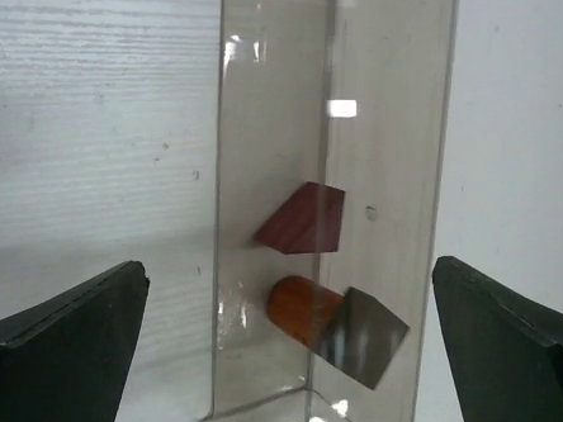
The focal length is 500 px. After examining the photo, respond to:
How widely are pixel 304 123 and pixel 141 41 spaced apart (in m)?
0.085

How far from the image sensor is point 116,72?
0.635ft

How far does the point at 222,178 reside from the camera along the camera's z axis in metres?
0.227

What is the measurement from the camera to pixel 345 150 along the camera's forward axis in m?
0.263

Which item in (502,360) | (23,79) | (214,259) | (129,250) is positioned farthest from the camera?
(214,259)

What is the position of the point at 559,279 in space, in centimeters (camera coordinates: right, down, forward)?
(24.2, 6.0, 42.1)

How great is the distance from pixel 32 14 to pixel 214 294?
13.6 cm

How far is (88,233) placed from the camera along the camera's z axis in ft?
0.660

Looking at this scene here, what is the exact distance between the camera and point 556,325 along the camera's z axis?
0.089 metres

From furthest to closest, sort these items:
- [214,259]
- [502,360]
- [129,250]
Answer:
[214,259] > [129,250] > [502,360]

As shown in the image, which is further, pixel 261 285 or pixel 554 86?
pixel 554 86

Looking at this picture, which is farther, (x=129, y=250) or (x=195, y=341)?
(x=195, y=341)

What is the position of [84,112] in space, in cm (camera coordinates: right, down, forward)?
(-7.4, -3.7, 19.1)

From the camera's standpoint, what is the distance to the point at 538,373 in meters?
0.080

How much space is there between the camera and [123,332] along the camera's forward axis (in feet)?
0.438

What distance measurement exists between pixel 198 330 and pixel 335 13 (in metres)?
0.165

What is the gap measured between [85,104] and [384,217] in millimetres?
171

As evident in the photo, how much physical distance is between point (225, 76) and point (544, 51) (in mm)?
253

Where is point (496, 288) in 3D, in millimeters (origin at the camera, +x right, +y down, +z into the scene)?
(49, 17, 111)

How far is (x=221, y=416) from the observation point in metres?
0.255

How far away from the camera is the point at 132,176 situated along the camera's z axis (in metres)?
0.206

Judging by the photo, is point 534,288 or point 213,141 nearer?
point 213,141

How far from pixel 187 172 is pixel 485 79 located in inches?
8.21
